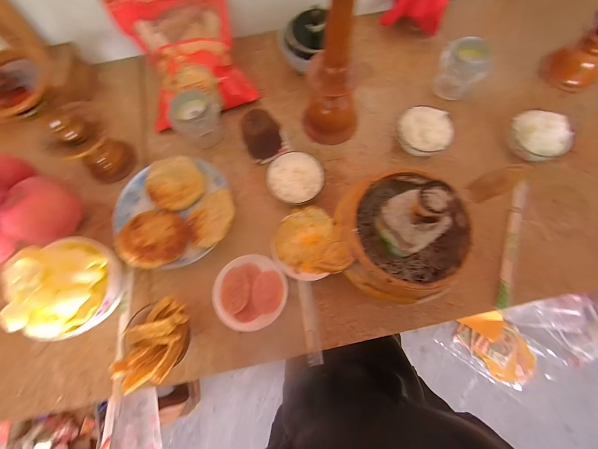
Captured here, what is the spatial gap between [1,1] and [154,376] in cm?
58.1

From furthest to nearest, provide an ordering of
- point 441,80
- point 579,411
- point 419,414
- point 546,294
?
point 579,411, point 441,80, point 546,294, point 419,414

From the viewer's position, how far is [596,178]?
45.0 centimetres

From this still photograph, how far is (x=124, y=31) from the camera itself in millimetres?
461

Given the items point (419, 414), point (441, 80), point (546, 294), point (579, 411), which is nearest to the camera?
point (419, 414)

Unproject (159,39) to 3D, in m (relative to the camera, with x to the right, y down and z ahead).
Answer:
(-0.226, -0.299, 0.442)

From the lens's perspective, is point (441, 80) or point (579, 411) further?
point (579, 411)

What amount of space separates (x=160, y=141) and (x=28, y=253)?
0.251m

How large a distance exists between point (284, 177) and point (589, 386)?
60.07 inches

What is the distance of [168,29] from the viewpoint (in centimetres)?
44.4

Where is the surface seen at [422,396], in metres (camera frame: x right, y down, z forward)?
(0.191, 0.265, 0.436)

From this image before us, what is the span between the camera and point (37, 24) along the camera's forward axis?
0.448 metres

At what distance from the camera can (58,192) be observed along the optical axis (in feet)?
1.319

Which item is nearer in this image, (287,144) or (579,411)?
(287,144)

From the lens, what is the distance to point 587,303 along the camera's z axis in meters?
1.112

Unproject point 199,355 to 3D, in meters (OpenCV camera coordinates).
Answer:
(-0.139, 0.183, 0.396)

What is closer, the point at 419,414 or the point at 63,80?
the point at 419,414

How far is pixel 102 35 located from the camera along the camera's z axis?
0.504 m

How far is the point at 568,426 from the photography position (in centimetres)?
111.2

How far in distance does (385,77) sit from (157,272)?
52.4 cm

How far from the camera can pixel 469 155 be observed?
0.476 metres

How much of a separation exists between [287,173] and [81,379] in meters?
0.402

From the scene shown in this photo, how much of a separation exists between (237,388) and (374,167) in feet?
3.620
